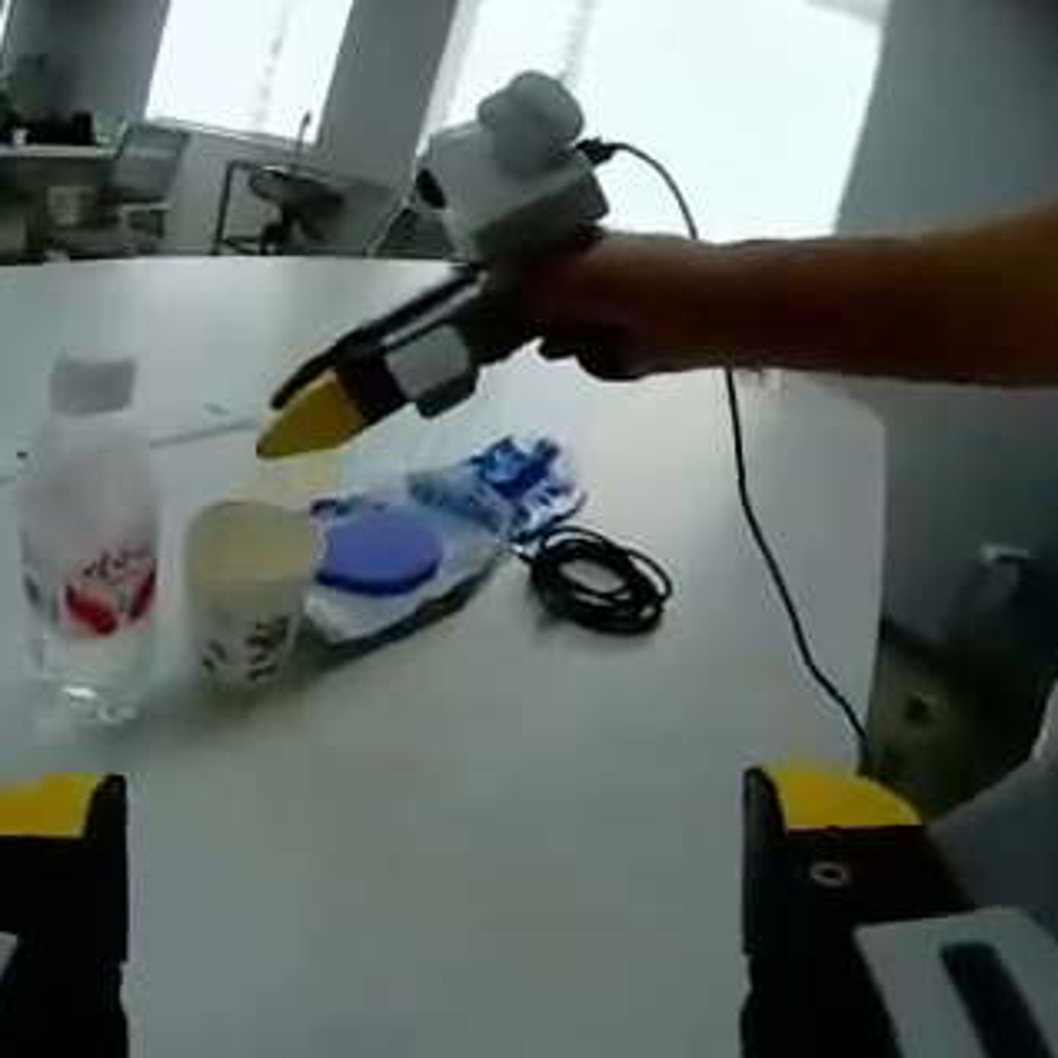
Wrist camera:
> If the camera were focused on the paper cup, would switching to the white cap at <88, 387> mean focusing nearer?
Yes
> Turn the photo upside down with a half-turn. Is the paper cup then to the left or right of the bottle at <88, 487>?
Left
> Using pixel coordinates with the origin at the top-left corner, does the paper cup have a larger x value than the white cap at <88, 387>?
Yes
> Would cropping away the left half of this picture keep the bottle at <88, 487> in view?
No
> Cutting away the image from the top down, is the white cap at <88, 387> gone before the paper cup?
Yes
